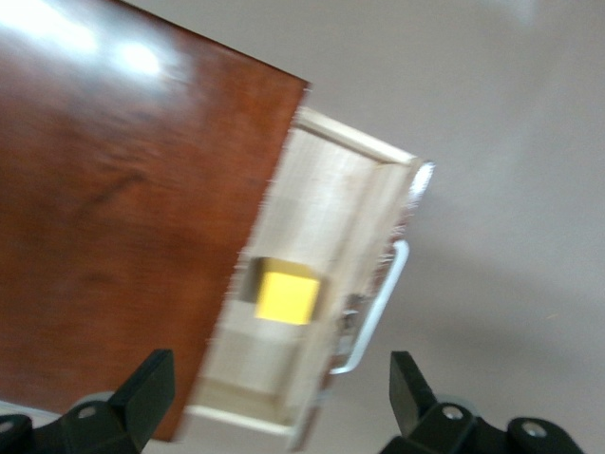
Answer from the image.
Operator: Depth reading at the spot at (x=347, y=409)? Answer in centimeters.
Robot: 59
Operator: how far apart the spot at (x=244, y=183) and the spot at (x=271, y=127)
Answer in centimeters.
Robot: 5
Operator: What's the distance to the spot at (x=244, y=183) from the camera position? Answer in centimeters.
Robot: 30
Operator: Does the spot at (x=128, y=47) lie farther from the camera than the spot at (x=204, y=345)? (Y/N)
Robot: N
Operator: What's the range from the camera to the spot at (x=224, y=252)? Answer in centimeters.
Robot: 31
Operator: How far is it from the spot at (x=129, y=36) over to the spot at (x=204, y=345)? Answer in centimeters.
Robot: 25
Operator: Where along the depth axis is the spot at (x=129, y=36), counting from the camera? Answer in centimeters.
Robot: 27
